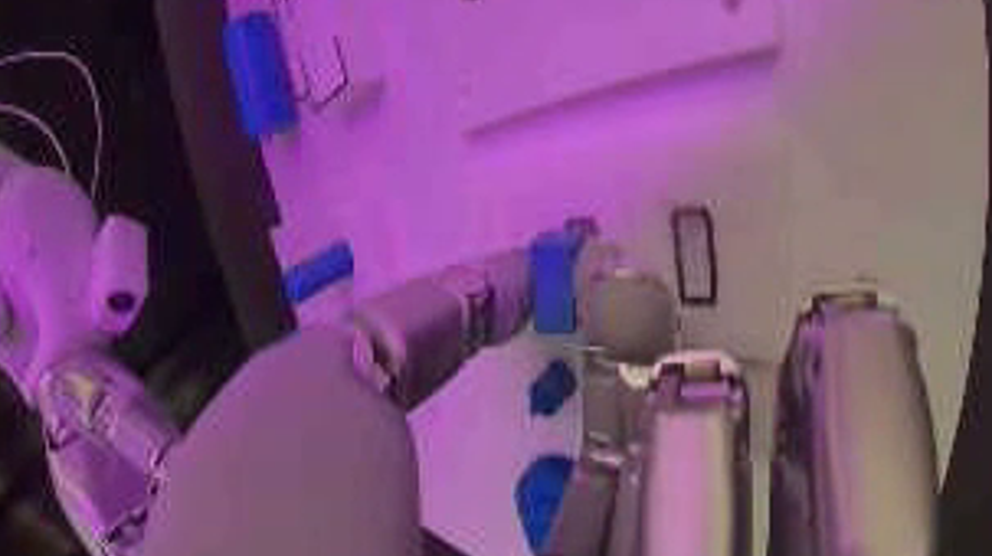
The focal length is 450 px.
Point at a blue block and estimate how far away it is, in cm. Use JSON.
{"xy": [250, 44], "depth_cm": 21.0}
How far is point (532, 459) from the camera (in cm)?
20.7
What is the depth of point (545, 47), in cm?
12.1
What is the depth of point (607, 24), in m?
0.107
